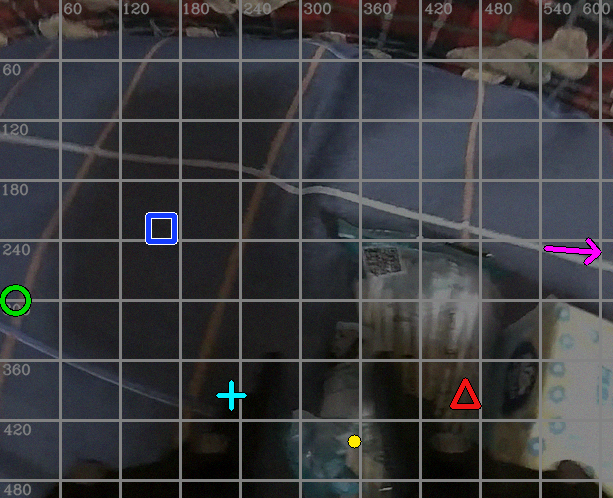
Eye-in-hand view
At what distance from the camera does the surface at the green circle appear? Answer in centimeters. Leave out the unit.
14.6
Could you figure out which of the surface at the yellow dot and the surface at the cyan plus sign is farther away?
surface at the cyan plus sign
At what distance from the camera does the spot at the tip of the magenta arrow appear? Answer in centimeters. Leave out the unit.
16.0
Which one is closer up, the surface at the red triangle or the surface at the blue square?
surface at the red triangle
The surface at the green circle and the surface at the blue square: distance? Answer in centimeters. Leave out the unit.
7.7
